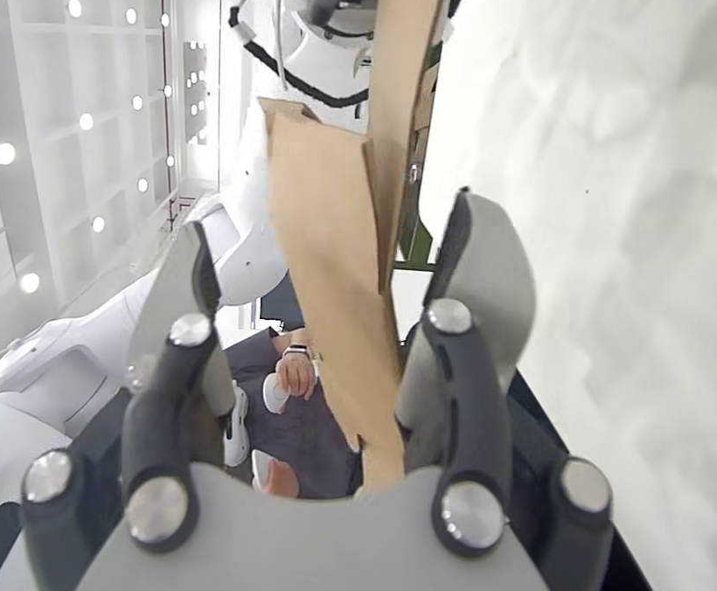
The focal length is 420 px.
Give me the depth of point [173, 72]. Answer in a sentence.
The range from the camera to point [173, 72] is 658.9 cm.
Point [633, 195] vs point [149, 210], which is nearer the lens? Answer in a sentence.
Between point [633, 195] and point [149, 210], the one that comes first in depth is point [633, 195].
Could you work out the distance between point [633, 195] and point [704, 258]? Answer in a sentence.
The distance separating point [633, 195] and point [704, 258] is roughly 5.9 cm.
